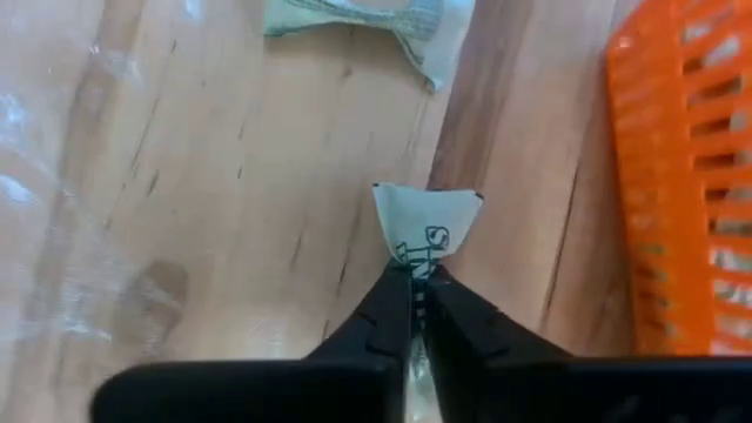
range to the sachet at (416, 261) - 10 cm
